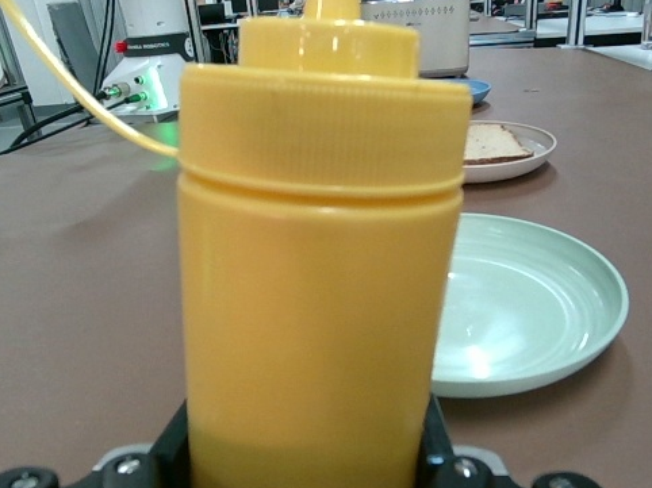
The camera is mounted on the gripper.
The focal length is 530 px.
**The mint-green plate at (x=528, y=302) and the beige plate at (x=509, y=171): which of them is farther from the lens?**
the beige plate

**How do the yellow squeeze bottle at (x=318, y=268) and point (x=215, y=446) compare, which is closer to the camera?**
the yellow squeeze bottle at (x=318, y=268)

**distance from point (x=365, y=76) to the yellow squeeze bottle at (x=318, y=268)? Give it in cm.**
3.3 centimetres

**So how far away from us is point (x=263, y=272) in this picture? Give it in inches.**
3.5 inches

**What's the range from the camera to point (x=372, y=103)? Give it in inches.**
3.1 inches

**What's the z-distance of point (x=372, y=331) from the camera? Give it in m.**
0.092 metres

